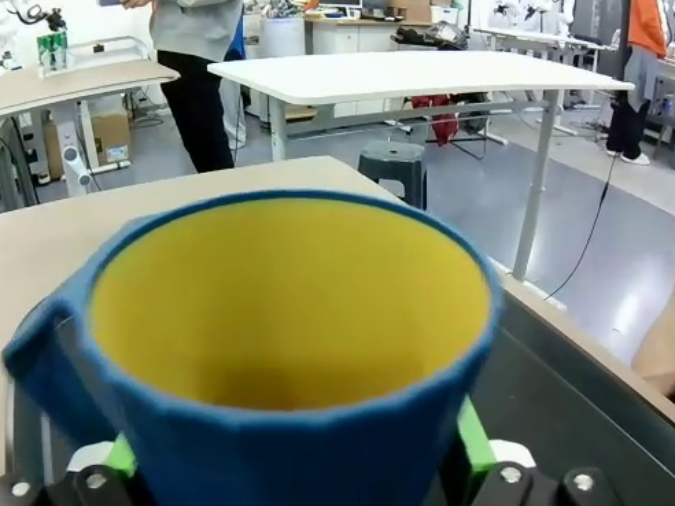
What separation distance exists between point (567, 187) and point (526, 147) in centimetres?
74.5

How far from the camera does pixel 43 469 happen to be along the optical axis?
0.551 ft

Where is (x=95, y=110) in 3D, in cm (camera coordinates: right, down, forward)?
(-158.2, -94.6, 289.6)

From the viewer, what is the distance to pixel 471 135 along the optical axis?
3.398m

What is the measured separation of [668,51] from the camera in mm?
4047

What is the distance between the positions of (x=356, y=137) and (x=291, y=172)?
9.201ft

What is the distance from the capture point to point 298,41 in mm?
3403

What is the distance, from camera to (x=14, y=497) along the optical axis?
0.240 ft

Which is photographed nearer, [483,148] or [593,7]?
[483,148]

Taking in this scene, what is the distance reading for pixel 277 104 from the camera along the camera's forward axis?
1052 millimetres

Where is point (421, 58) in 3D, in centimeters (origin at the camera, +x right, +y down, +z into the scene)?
(25.1, -56.7, 135.8)

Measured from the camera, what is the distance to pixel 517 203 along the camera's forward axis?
2.614 m

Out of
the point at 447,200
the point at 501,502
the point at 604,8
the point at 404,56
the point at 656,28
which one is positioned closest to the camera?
the point at 501,502

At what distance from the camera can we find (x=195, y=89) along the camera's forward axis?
143.0cm

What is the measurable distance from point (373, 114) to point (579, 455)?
3.081 metres

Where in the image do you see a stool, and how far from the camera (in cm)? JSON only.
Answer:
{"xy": [393, 165], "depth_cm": 192.9}

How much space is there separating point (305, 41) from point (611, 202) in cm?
240.4

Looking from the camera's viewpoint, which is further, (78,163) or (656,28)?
(656,28)
